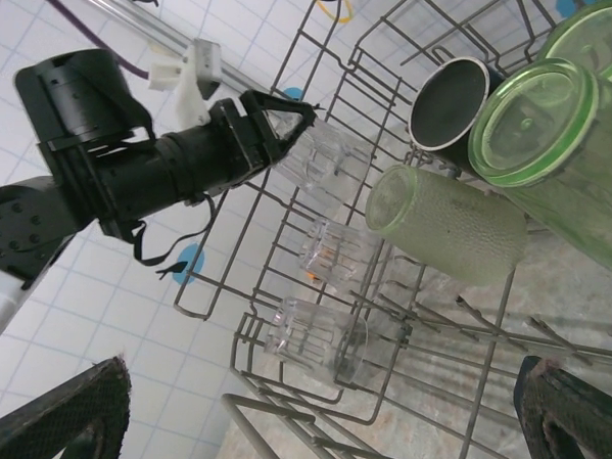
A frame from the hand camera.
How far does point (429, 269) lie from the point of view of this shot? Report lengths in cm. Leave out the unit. 46.2
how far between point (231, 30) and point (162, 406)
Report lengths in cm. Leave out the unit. 69.6
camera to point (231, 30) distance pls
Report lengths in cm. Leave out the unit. 69.7
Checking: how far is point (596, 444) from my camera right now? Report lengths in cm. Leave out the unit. 6.6
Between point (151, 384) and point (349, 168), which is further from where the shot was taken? point (151, 384)
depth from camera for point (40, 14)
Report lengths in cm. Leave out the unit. 69.8
